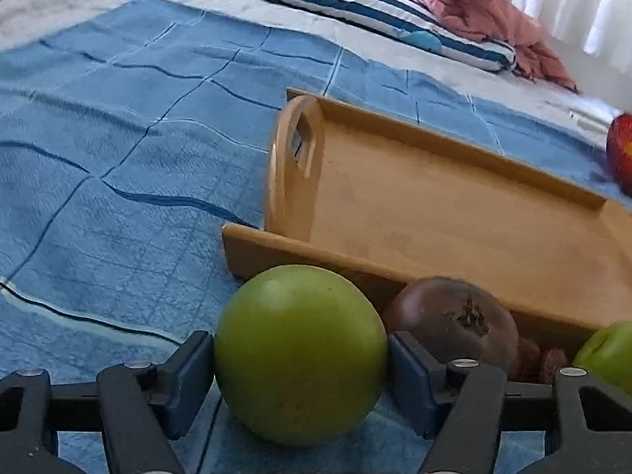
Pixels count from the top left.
How wide do my fingers need to spread to hold the green fruit @ x=300, y=343 in millimeters? Leave out the unit. 48
Straight-line distance, the green fruit @ x=300, y=343 to the wooden tray @ x=381, y=201 in millimeters? Leave out the unit. 220
Compare the depth of the wooden tray @ x=381, y=201 and the green fruit @ x=300, y=343; which is closer to the camera? green fruit
Depth to the blue blanket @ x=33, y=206, please. Use millimeters. Leave out the unit. 229
